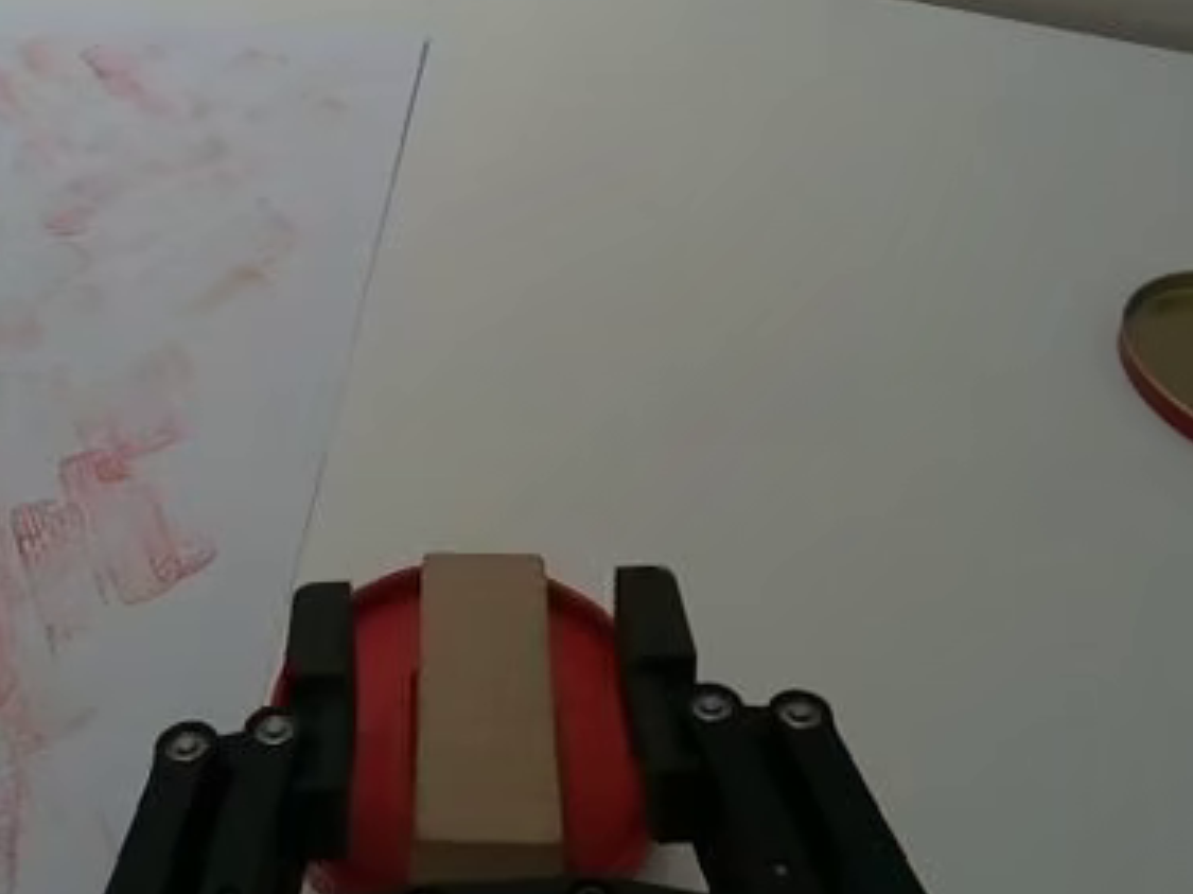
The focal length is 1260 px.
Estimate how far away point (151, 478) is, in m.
0.243
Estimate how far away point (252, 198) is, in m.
0.315
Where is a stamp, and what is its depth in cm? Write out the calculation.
Position in the image: (485, 717)
Edges: (418, 717), (555, 717)
Span in pixels = 555 − 418 = 137 px
Physical span ≈ 1.6 cm
Distance = focal length × physical span / span in pixels = 1260 × 1.6 / 137 = 14.7 cm
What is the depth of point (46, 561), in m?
0.226
